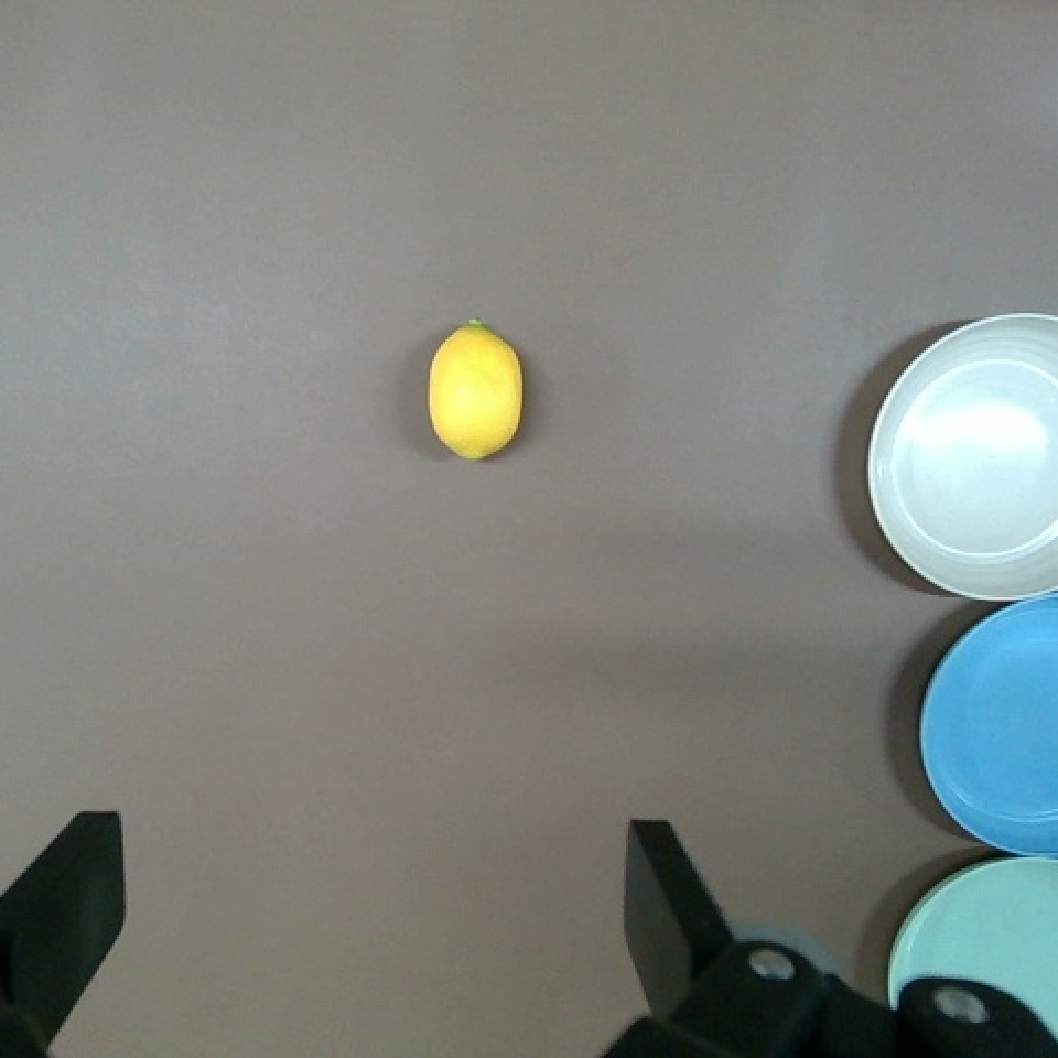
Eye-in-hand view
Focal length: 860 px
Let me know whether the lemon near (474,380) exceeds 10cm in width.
Nope
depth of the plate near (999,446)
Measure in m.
Around 0.595m
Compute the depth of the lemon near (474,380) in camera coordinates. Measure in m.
Around 0.550m
